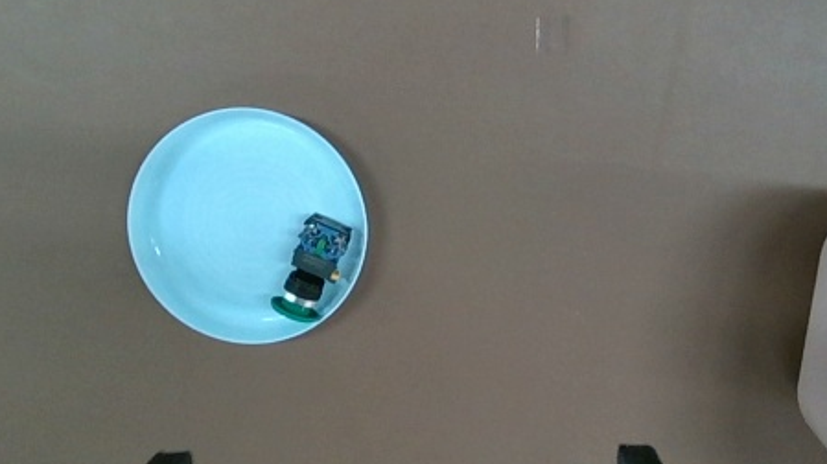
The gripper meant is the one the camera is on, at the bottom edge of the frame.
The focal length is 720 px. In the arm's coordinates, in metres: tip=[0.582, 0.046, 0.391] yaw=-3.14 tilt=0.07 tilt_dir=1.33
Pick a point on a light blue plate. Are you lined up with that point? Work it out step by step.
Light blue plate: at (199, 208)
Spot straight below the gripper: (451, 189)
Error right in the picture ≈ -0.198 m
Error up in the picture ≈ -0.013 m
Picture right, in the arm's axes = (cos(yaw), sin(yaw)) = (cos(-3.14), sin(-3.14)) = (-1.000, -0.002)
Picture up, in the arm's axes = (-sin(yaw), cos(yaw)) = (0.002, -1.000)
Move = error right × picture right + error up × picture up = -0.198 × (-1.000, -0.002) + (-0.013) × (0.002, -1.000) = (0.198, 0.013) m
New position = tip + move = (0.582, 0.046) + (0.198, 0.013) = (0.780, 0.059) m
Distance to move = √(0.198² + 0.013²) = 0.198 m
Lined up (within 0.02 m)? 0.198 ≥ 0.02, so no
